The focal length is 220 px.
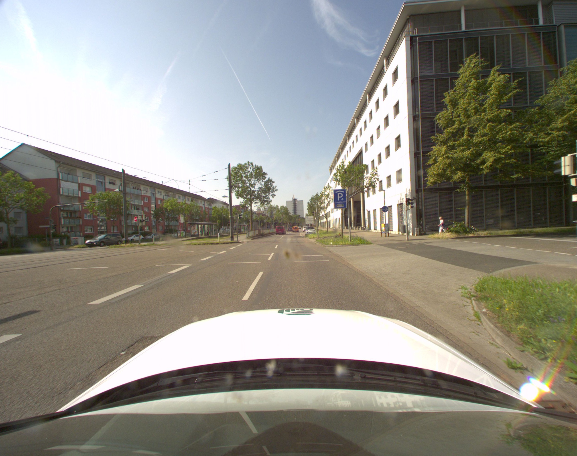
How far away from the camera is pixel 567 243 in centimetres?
1087

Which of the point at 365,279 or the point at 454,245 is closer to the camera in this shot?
the point at 365,279

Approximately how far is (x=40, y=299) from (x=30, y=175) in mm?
52864

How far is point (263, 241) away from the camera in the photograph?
25085mm

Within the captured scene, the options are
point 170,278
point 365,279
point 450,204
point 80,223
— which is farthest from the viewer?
point 80,223

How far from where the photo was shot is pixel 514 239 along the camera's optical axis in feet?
44.1

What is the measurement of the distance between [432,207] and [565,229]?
8.47 m

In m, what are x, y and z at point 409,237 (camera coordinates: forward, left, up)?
(18.25, -9.85, -0.90)

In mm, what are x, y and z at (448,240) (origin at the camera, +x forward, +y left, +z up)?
(14448, -10430, -932)

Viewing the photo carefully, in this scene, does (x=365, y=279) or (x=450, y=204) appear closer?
(x=365, y=279)

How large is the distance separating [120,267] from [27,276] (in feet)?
8.07

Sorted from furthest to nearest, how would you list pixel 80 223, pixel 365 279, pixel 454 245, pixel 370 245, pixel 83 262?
pixel 80 223, pixel 370 245, pixel 454 245, pixel 83 262, pixel 365 279

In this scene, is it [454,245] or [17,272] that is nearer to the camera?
[17,272]

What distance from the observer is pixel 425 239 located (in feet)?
51.9

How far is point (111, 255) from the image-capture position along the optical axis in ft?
42.9

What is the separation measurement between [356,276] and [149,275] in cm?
683

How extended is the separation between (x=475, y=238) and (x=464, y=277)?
1203cm

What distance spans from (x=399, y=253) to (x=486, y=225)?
50.7ft

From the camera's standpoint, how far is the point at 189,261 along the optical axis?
1040 centimetres

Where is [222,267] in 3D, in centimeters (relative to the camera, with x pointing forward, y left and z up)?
(867, 281, -161)

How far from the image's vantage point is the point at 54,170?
123ft

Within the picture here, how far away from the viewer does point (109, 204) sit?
3383cm

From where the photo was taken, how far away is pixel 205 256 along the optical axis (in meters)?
12.2
